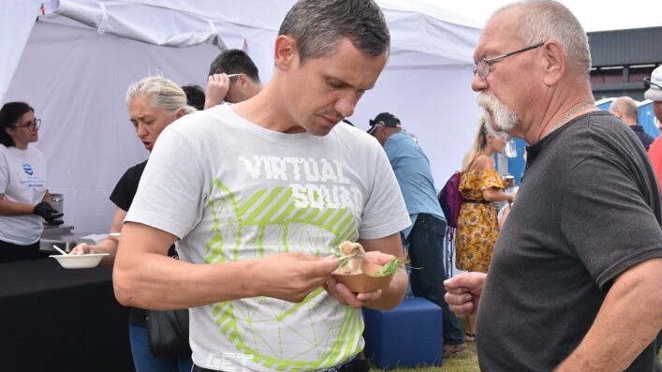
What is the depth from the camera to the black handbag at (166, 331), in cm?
244.3
